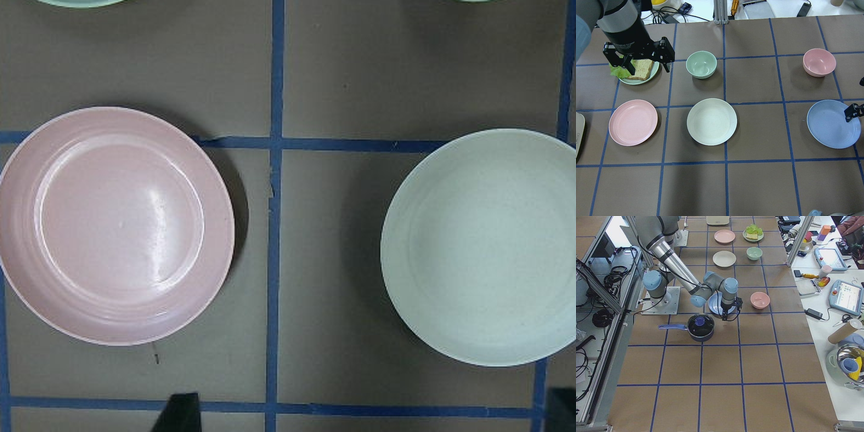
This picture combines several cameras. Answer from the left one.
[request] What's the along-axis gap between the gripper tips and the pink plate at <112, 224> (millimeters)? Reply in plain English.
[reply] The remaining forward travel before the fingers are even with the pink plate at <112, 224> is 335 millimeters.
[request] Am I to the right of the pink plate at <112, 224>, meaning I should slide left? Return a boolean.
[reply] true
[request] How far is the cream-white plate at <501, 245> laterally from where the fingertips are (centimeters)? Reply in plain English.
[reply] Seen from the wrist camera, the cream-white plate at <501, 245> is offset from the fingertips by 14.0 centimeters right.
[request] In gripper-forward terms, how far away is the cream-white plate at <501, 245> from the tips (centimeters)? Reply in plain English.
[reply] The forward distance from the fingertips along the approach axis to the cream-white plate at <501, 245> is 32.8 centimeters.
